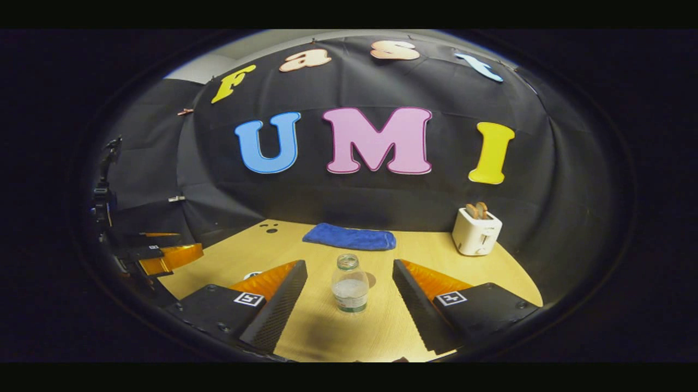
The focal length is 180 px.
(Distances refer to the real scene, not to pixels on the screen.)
Between point (324, 205) and point (281, 209), the distance is 24 centimetres.
The depth of point (324, 205) is 74 centimetres.
The range from the camera to point (408, 182) is 63 centimetres.
Point (281, 209) lies at roughly 81 centimetres from the camera.
